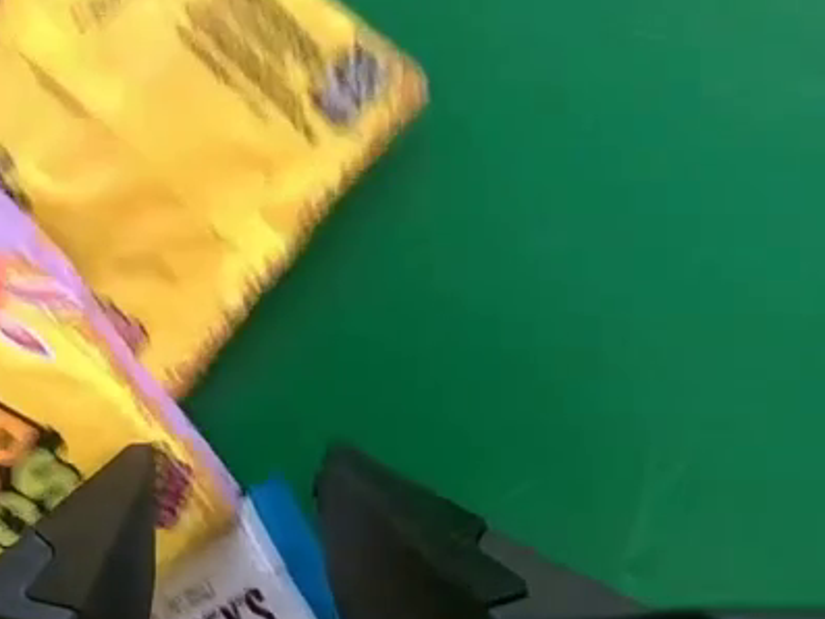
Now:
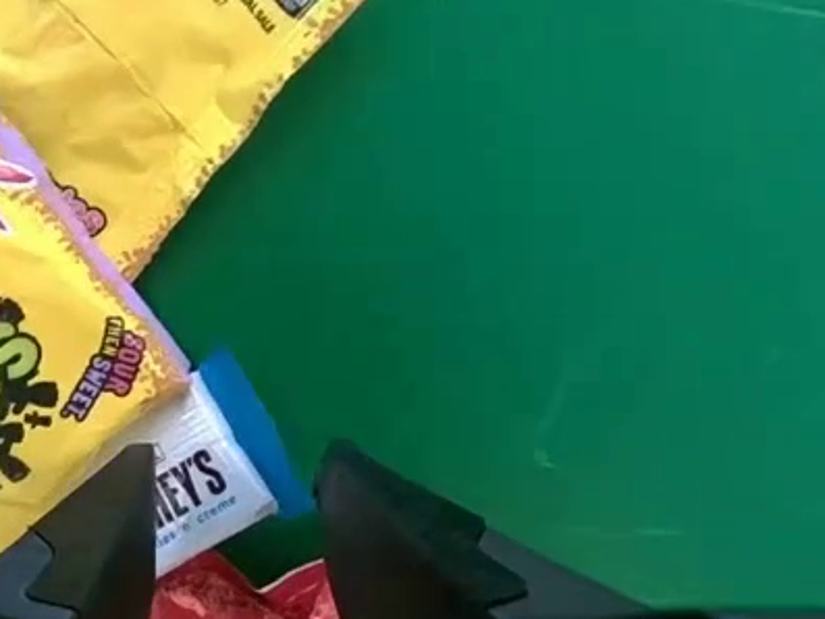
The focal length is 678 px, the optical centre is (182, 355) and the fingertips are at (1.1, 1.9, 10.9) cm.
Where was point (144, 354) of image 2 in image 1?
[190, 480]
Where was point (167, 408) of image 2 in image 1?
[215, 542]
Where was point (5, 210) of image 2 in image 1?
[46, 334]
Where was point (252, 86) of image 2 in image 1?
[297, 194]
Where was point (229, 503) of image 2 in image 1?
out of view
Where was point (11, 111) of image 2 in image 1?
[51, 228]
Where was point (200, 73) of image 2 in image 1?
[241, 183]
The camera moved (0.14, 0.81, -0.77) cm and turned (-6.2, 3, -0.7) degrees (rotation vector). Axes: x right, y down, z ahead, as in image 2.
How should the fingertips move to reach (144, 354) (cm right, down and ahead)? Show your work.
Same point in image 1: (190, 480)
Lens distortion: small
With the camera's turn undone = (190, 480) rotated by (6.2, -3, 0.7) degrees = (154, 405)
Shift in y = 405 - 354 = 51 px
Pixels from centre = 405 - 355 = 50 px
Depth = (focal length * move down - pixels from centre * move ahead) / shift = (678 * 0.81 - 50 * (-0.77)) / 51 = (549.18 - (-38.5)) / 51 = 587.68 / 51 = 11.5 cm
Right of the camera = (x - centre x) * depth / focal length = (144 - 182) * 11.5 / 678 = -0.6 cm
Down from the camera = (y - centre y) * depth / focal length = (354 - 355) * 11.5 / 678 = 0.0 cm
Offset = (right, down, depth) - fingertips = (-0.6, 0.0, 11.5) - (1.1, 1.9, 10.9) = (-1.7, -1.9, 0.6) cm
Between the fingers? maybe
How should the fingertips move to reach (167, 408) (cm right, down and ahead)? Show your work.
Same point in image 1: (215, 542)
Lens distortion: small
With the camera's turn undone = (215, 542) rotated by (6.2, -3, 0.7) degrees = (177, 465)
Shift in y = 465 - 408 = 57 px
Pixels from centre = 465 - 355 = 110 px
Depth = (focal length * move down - pixels from centre * move ahead) / shift = (678 * 0.81 - 110 * (-0.77)) / 57 = (549.18 - (-84.7)) / 57 = 633.88 / 57 = 11.1 cm
Right of the camera = (x - centre x) * depth / focal length = (167 - 182) * 11.1 / 678 = -0.2 cm
Down from the camera = (y - centre y) * depth / focal length = (408 - 355) * 11.1 / 678 = 0.9 cm
Offset = (right, down, depth) - fingertips = (-0.2, 0.9, 11.1) - (1.1, 1.9, 10.9) = (-1.3, -1.0, 0.2) cm
Between the fingers? maybe
